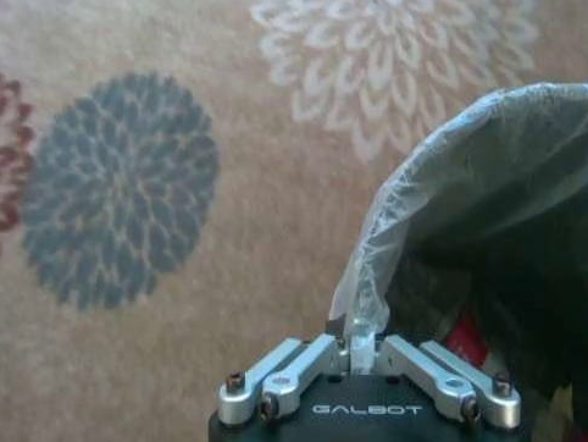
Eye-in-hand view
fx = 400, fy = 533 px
Prompt: How far off is the surface at (38, 319) from the surface at (96, 434)? [m] Reply in plain English.
Response: Somewhere around 0.137m.

Prompt: Give an estimate of the distance between the surface at (134, 326) and the surface at (51, 304). [m] Reply in plain English.
Response: Roughly 0.110m in a straight line.

Prompt: What distance separates the surface at (11, 99) from the surface at (171, 300)? [m] Reply in plain English.
Response: I get 0.349m.

Prompt: Give me the depth of the surface at (171, 300). [m] Reply in plain English.
Response: I'd say 0.533m.

